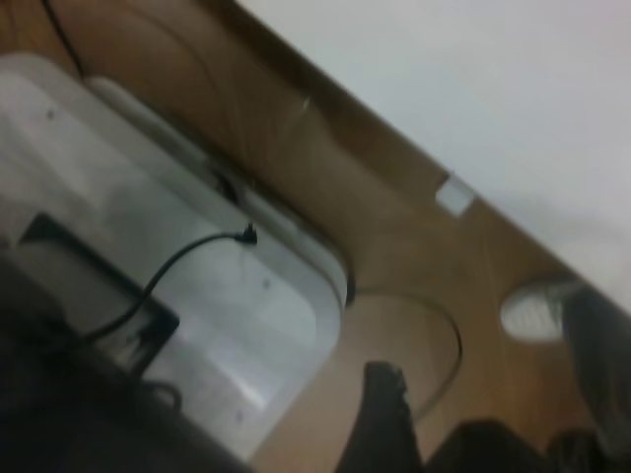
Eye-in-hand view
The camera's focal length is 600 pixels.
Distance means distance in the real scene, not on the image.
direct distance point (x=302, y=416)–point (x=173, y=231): 53.1 cm
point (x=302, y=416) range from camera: 105.7 cm
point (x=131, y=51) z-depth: 97.2 cm
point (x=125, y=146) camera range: 65.9 cm
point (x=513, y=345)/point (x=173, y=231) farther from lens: point (x=513, y=345)
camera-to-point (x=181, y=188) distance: 65.6 cm
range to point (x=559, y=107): 31.6 cm
